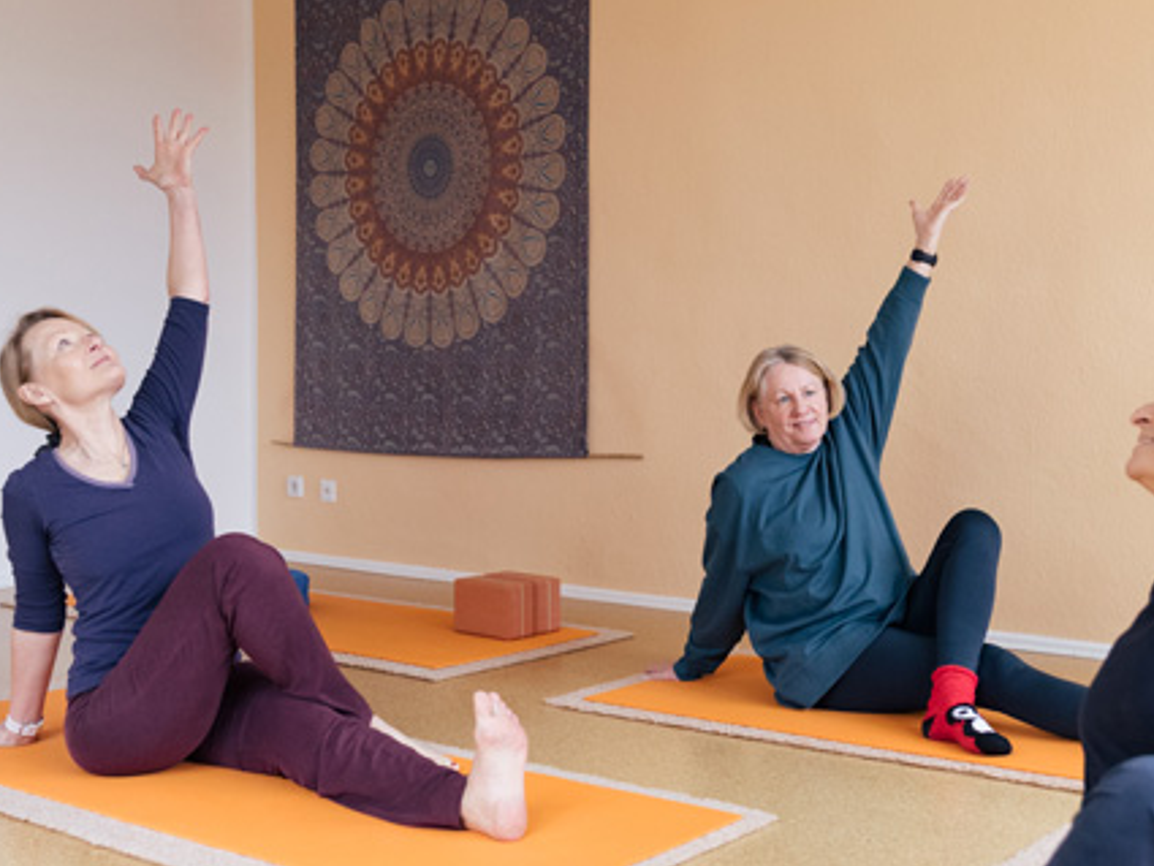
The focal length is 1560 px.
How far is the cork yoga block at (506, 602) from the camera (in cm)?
443.4
